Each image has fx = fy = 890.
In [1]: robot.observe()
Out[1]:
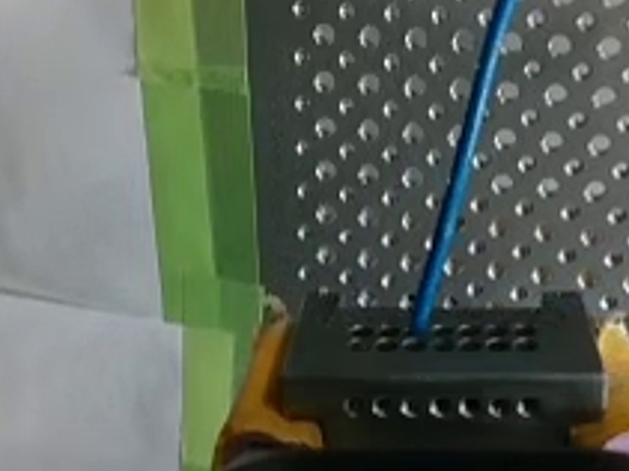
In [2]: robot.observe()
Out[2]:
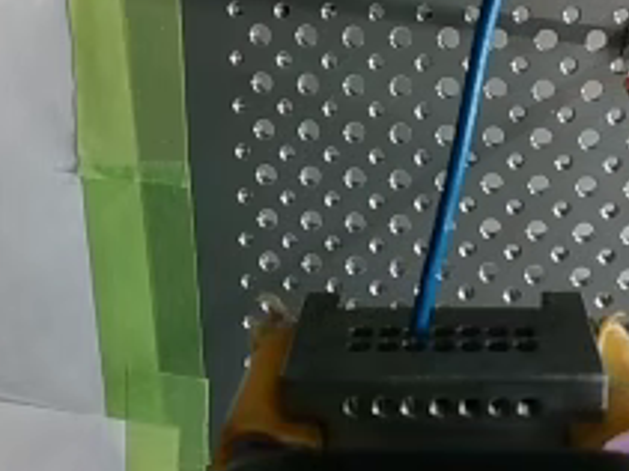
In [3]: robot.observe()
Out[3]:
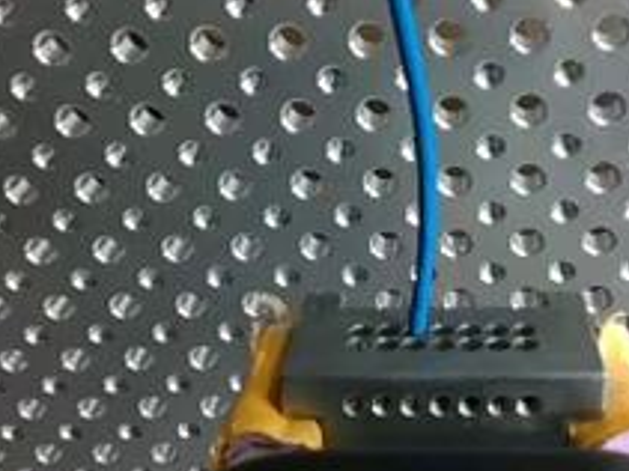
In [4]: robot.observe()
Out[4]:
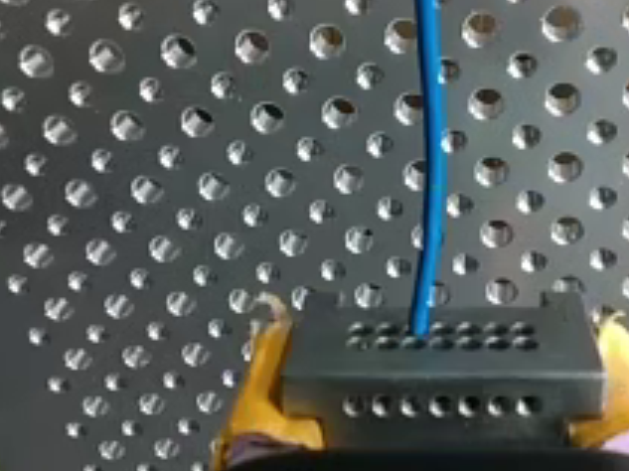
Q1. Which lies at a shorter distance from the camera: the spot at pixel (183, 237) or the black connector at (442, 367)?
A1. black connector at (442, 367)

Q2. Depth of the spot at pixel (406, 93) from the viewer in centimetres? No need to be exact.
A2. 24

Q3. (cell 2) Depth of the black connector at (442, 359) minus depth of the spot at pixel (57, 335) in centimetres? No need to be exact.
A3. -33

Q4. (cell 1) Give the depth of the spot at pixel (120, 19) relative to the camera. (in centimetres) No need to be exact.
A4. 41

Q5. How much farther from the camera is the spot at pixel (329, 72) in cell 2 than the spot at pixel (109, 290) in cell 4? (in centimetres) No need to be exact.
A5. 9

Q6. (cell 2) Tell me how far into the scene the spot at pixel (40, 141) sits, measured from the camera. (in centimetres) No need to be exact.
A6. 42

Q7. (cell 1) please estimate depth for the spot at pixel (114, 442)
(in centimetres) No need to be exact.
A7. 49

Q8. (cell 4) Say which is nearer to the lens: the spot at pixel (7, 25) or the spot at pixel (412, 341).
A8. spot at pixel (412, 341)

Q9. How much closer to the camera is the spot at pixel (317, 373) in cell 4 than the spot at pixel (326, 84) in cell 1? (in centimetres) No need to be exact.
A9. 28

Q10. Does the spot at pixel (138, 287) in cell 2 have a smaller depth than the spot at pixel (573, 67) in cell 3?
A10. No.

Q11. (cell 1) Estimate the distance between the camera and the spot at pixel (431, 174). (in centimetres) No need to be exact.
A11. 39

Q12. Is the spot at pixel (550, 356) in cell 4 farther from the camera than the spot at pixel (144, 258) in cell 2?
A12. No.

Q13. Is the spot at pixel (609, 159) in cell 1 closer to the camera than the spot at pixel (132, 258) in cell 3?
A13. No.

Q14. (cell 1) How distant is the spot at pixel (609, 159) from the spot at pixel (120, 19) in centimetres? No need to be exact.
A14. 22

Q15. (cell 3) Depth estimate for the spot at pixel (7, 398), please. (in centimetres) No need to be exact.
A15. 31

